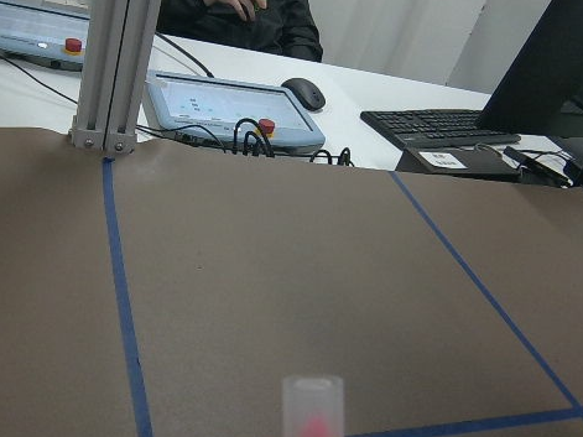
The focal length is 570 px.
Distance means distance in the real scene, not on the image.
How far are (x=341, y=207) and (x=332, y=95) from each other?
66.7cm

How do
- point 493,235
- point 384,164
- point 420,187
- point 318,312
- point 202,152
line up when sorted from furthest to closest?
point 384,164, point 420,187, point 493,235, point 202,152, point 318,312

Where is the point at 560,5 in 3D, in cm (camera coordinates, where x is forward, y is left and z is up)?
(88.3, -41.3, 32.8)

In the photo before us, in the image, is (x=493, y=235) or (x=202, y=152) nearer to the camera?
(x=202, y=152)

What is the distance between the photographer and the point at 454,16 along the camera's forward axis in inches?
90.99

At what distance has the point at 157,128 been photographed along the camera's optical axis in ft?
2.988

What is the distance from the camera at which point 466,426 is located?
0.480 meters

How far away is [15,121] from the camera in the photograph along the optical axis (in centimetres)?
82.5

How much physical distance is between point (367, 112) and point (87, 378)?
0.962 metres

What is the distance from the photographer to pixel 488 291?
654 millimetres

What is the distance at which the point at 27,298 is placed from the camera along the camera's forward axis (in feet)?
1.442

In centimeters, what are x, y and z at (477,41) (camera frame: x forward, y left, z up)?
(228.6, -73.9, 70.6)

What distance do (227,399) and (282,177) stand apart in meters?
0.343

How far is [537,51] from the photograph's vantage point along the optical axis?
933 mm

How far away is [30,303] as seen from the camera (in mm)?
437

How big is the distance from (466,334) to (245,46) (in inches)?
49.22

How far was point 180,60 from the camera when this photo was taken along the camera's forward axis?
3.955ft

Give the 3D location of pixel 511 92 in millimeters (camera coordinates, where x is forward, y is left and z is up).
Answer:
(975, -372, 214)

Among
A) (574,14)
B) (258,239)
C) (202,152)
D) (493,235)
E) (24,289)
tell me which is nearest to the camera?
(24,289)

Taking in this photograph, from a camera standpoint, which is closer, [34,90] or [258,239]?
[258,239]

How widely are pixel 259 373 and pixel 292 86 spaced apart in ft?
2.810

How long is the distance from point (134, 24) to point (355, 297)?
0.347m

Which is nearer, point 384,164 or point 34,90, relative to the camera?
point 34,90
